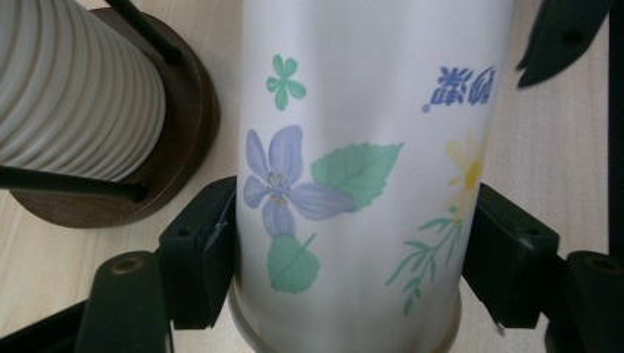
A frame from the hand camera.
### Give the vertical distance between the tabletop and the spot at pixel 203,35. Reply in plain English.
It's 0.000 meters up.

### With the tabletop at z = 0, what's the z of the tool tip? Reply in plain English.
The tips are 0.030 meters up.

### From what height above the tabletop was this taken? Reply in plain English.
The camera is at 0.144 meters.

